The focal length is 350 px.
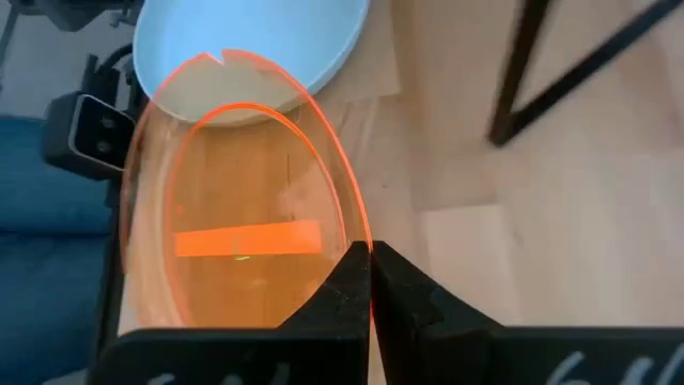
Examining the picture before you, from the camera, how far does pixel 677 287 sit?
157mm

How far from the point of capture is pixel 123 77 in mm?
267

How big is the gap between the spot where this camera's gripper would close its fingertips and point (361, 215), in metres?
0.09

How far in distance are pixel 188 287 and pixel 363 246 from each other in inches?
6.14

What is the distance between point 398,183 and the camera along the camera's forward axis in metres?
0.20

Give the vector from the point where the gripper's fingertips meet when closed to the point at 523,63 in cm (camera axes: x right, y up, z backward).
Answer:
(5.8, 6.7, -1.9)

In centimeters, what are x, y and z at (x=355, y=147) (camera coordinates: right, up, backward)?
(1.0, 3.0, -21.7)

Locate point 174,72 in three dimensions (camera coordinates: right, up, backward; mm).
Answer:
(-126, 93, -263)

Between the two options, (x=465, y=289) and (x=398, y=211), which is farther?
(x=398, y=211)

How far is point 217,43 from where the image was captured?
273 mm

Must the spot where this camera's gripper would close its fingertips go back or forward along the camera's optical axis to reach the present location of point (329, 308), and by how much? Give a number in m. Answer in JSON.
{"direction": "back", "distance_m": 0.045}

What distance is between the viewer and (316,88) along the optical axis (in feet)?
0.75

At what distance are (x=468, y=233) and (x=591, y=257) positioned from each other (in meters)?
0.06

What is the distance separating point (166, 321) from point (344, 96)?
18.2 cm

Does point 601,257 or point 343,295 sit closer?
point 343,295

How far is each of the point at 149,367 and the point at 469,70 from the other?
22.5 cm

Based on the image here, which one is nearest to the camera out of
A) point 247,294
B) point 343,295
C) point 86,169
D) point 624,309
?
point 343,295

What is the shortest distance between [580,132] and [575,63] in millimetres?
43

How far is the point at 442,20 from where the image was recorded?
0.747ft

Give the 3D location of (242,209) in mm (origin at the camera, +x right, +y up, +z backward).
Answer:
(-63, -9, -223)

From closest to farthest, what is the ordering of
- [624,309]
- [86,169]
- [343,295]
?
[343,295] → [624,309] → [86,169]

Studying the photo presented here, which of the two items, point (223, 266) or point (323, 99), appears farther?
point (323, 99)

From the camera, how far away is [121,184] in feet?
0.80

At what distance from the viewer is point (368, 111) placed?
22.2 centimetres

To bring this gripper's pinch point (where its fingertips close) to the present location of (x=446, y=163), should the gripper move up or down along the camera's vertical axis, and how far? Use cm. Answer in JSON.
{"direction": "up", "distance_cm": 3.7}

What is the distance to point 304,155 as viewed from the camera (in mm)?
222
